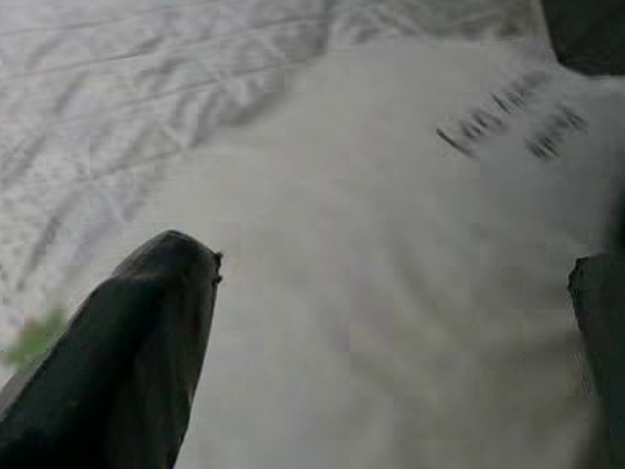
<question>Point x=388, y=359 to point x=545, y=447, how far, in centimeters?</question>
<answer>Straight line: 8.2cm.</answer>
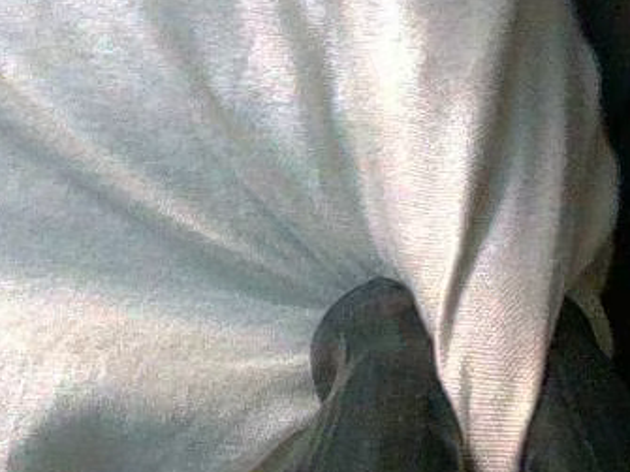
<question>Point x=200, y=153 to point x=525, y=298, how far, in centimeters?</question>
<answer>Straight line: 4.6cm.</answer>
